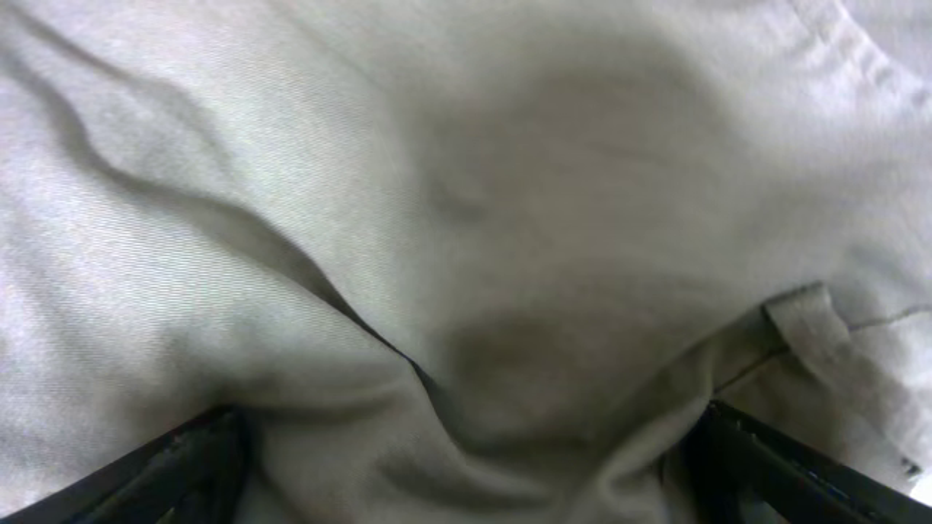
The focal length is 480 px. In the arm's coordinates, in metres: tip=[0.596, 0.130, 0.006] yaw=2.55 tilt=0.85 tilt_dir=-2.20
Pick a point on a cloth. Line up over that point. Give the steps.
Cloth: at (399, 223)
Where the gripper would land: (464, 429)
Gap right in the image: about -0.013 m
Gap up in the image: about 0.038 m
Image right, in the arm's axes = (cos(yaw), sin(yaw)) = (cos(2.55), sin(2.55)) = (-0.830, 0.558)
Image up, in the arm's axes = (-sin(yaw), cos(yaw)) = (-0.558, -0.830)
Move = gap right * image right + gap up * image up = -0.013 * (-0.830, 0.558) + 0.038 * (-0.558, -0.830) = (-0.010, -0.039) m
New position = tip + move = (0.596, 0.130) + (-0.010, -0.039) = (0.586, 0.091) m
Length of the move = sqrt((-0.010)^2 + (-0.039)^2) = 0.040 m
Lined up already (within 0.02 m)? 0.040 >= 0.02, so no
